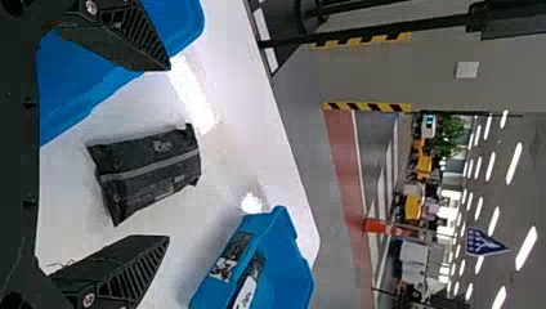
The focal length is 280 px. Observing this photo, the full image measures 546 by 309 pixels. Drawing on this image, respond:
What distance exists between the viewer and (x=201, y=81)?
0.404 metres

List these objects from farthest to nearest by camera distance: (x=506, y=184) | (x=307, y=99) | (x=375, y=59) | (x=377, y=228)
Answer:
1. (x=506, y=184)
2. (x=377, y=228)
3. (x=307, y=99)
4. (x=375, y=59)

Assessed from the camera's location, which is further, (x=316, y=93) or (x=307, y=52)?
(x=316, y=93)

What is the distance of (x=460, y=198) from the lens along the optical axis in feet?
26.597

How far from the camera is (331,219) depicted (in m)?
3.484

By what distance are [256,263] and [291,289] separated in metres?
0.205

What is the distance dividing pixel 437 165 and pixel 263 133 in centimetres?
961.1

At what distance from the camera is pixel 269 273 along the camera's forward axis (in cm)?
63.3

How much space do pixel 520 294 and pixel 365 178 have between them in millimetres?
3396

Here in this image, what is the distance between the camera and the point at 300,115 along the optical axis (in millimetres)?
2435

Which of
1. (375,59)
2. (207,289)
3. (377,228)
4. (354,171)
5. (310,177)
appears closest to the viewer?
(207,289)

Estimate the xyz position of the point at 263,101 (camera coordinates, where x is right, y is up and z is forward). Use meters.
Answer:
(-0.019, 0.102, 0.542)

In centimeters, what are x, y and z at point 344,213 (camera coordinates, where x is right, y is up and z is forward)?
(99.8, -83.8, 391.1)

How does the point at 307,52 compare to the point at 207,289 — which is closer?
the point at 207,289

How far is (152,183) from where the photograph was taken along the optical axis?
12.43 inches

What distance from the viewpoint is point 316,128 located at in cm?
275.8

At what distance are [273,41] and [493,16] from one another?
105.5cm

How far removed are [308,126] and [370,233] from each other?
3781mm

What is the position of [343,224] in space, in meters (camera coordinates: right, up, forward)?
(0.987, -1.008, 3.936)

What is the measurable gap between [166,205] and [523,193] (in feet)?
23.377

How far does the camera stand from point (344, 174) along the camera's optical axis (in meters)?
3.715

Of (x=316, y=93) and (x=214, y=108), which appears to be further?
(x=316, y=93)

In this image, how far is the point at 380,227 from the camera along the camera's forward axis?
4975mm
